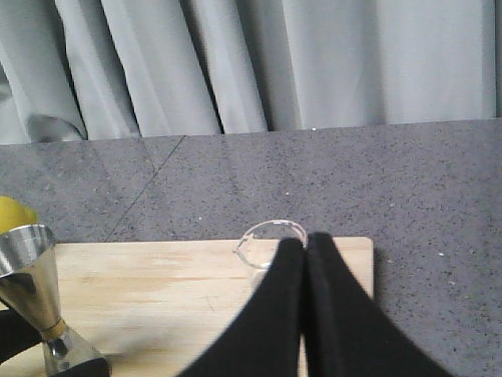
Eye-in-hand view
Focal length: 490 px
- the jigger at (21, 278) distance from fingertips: 9.0 inches.
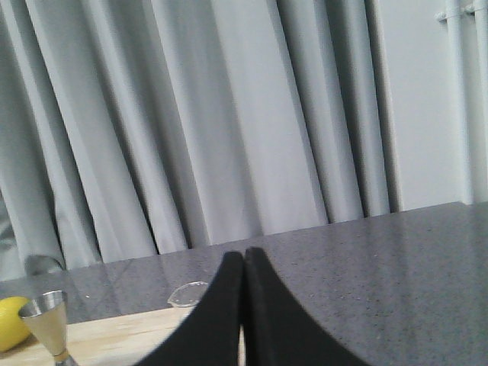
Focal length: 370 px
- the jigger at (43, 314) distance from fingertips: 13.4 inches.
